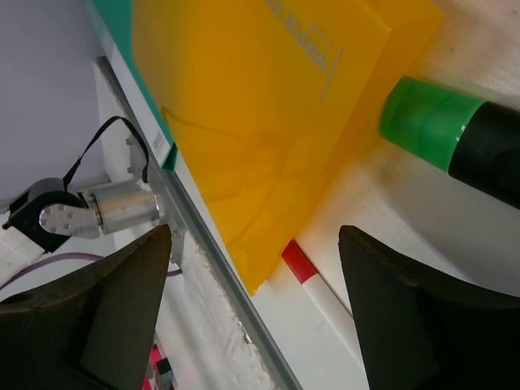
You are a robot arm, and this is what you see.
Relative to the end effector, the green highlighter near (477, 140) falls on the right.
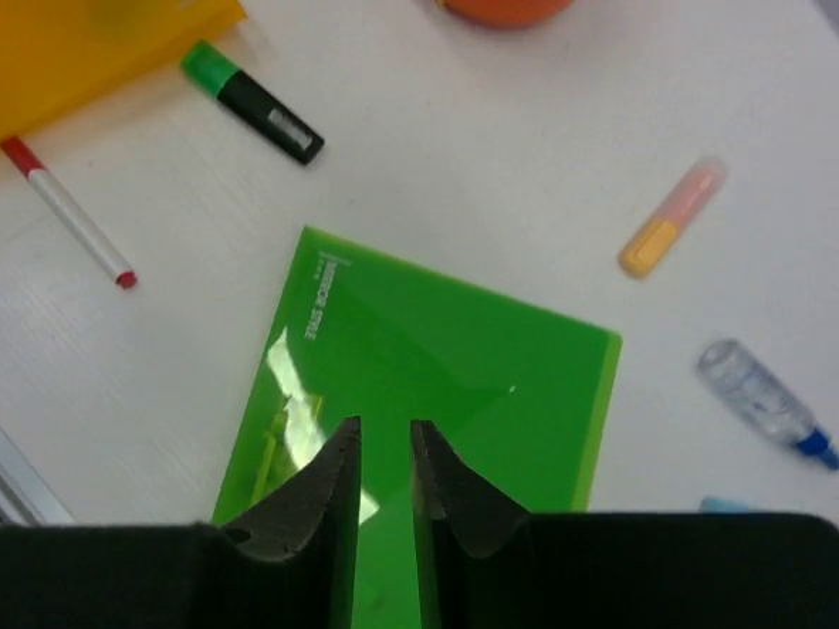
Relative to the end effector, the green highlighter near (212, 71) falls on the left.
